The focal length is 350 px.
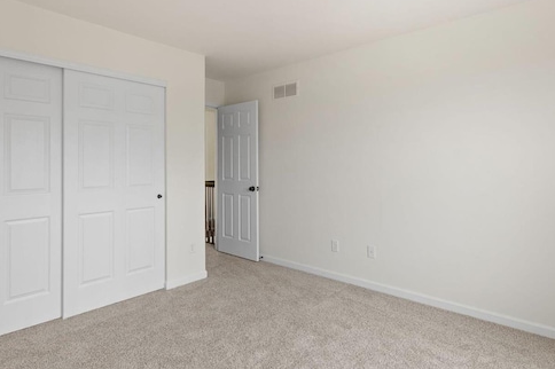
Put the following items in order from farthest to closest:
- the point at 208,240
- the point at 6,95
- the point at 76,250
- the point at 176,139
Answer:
the point at 208,240 → the point at 176,139 → the point at 76,250 → the point at 6,95

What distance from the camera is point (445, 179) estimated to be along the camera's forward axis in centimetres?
314

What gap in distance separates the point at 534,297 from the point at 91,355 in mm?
3173

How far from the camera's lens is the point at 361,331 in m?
2.73

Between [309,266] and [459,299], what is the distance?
5.08ft

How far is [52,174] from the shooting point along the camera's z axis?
270 cm

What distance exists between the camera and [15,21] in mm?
2399

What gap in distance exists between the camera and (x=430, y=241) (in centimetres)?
327

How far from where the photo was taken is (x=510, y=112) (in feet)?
9.13

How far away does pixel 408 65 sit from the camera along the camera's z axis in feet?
10.7

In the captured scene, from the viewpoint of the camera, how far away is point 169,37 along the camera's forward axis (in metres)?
3.19

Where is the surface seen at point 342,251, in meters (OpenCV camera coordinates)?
(0.68, 0.71, 3.86)

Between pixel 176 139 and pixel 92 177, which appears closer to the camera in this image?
pixel 92 177

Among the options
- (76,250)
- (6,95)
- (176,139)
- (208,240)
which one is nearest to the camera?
(6,95)

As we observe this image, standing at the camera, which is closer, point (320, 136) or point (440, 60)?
point (440, 60)

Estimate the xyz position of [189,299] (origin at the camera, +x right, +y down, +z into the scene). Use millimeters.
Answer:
(-819, 1060, 3256)

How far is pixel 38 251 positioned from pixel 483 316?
3577 millimetres

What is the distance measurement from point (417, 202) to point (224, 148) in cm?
259

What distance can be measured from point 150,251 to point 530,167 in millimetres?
3293

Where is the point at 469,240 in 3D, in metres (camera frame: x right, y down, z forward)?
(1.58, 0.45, 3.06)

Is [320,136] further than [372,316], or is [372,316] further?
[320,136]

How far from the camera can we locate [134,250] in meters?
3.29

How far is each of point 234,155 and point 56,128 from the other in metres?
2.30
